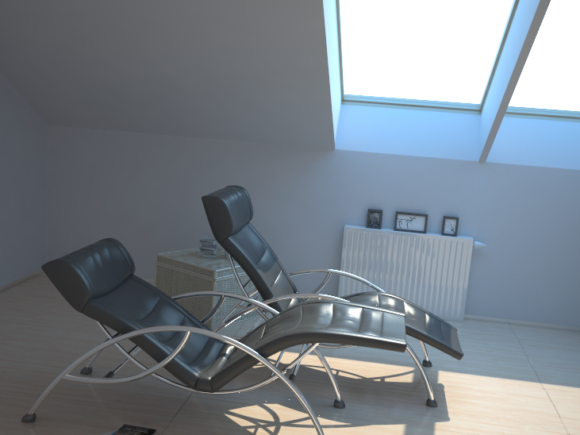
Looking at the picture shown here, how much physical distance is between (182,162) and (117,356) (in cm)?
241

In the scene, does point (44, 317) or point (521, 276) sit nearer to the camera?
point (44, 317)

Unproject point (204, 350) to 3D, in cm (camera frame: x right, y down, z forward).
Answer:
(-52, 81, 428)

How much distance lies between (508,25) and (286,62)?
172 cm

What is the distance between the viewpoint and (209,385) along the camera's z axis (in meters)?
3.82

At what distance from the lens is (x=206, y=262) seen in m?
6.02

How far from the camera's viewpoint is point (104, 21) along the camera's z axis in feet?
16.9

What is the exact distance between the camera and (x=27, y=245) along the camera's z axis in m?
6.88

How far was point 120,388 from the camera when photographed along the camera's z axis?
4512mm

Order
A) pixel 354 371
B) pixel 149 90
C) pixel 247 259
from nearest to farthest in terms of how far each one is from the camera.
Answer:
pixel 247 259 < pixel 354 371 < pixel 149 90

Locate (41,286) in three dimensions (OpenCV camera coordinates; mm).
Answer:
(-2383, 659, 6737)

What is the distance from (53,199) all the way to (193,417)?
12.4 feet

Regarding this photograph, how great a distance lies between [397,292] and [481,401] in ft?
6.58

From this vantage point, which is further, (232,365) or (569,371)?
(569,371)

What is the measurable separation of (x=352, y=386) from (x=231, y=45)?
8.57ft

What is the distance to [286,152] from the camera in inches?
266

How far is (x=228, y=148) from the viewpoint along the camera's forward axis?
22.4 feet

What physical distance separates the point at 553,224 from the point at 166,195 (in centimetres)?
370

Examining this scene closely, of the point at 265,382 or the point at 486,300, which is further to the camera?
the point at 486,300

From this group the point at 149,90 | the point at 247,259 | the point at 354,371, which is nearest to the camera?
the point at 247,259

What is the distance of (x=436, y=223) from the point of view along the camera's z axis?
6.63m

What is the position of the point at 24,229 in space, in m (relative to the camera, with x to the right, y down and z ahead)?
(-2.56, 0.11, 6.79)

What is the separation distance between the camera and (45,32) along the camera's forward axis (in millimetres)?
5416
